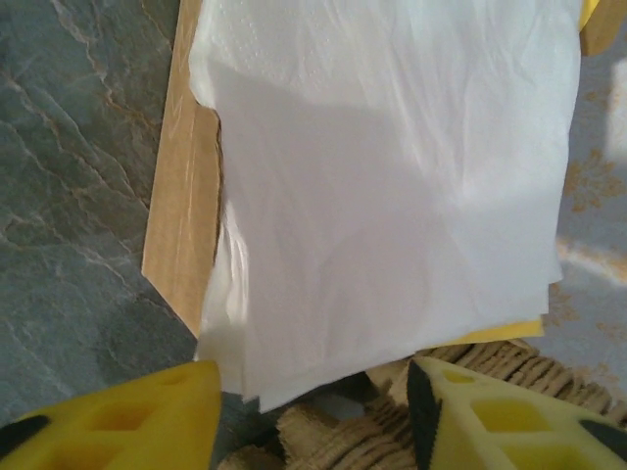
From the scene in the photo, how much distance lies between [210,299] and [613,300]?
1.369 feet

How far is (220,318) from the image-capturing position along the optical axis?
90mm

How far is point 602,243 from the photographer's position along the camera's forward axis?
1.153ft

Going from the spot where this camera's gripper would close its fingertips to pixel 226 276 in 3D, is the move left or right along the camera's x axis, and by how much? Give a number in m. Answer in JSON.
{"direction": "left", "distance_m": 0.020}

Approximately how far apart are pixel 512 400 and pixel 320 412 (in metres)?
0.174

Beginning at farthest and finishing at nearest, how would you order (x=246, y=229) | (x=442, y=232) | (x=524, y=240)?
(x=524, y=240) → (x=442, y=232) → (x=246, y=229)

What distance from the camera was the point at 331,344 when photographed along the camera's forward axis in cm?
11.5

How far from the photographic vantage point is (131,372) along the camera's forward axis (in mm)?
150

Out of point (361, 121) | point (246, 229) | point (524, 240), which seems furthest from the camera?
point (524, 240)

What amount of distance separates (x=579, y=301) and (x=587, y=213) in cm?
9.4

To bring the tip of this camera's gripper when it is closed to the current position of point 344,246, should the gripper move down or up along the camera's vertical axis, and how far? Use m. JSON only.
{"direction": "up", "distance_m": 0.031}

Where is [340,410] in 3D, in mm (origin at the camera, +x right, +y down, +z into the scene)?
(21, 116, 254)

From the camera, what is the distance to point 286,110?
0.108 metres

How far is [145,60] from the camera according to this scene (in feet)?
0.381

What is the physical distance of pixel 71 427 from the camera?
0.063 meters

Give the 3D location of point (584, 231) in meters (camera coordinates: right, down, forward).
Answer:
(0.260, -0.004, 0.359)

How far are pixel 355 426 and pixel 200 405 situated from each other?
0.445ft

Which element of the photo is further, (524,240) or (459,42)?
(524,240)

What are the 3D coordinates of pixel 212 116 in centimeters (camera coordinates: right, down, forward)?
(-2.2, -2.8, 8.9)

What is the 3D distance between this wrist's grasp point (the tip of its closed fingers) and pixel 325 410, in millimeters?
165

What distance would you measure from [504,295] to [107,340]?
0.579ft

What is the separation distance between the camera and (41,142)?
0.106 m

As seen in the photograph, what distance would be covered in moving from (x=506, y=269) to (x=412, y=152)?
0.087 metres

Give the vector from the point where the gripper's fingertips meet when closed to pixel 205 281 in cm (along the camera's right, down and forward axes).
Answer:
(-2.7, -2.3, 0.4)

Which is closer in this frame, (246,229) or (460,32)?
(246,229)

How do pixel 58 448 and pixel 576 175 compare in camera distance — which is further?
pixel 576 175

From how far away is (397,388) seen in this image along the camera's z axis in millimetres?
217
